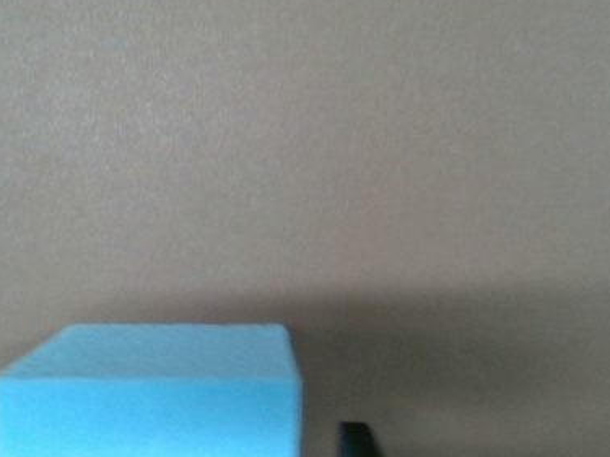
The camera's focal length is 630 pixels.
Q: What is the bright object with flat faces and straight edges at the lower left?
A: A blue block
Q: Depth estimate for the blue block at [142, 449], please. Use metres. Number only.
A: 0.11
Q: I want to know how far point [537, 77] is from the camera. Use metres. Number only.
A: 0.18
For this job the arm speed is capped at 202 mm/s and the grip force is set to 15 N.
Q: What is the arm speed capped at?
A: 202 mm/s
Q: dist point [116, 119] to point [394, 137]? Use metres. Number only.
A: 0.08
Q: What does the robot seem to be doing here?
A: Possibly moving near a block
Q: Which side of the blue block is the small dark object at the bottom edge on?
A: The small dark object is to the right of the blue block.
